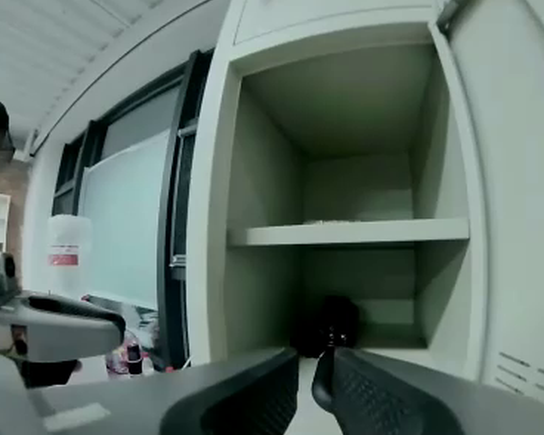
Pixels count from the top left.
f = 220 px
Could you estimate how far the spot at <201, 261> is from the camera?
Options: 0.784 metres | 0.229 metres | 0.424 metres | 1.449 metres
0.229 metres
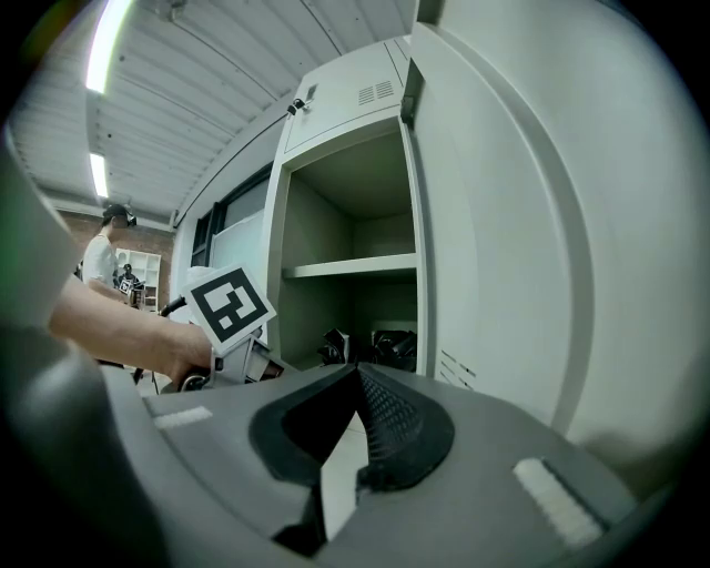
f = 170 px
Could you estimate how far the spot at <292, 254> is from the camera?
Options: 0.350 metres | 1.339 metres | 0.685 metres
0.350 metres
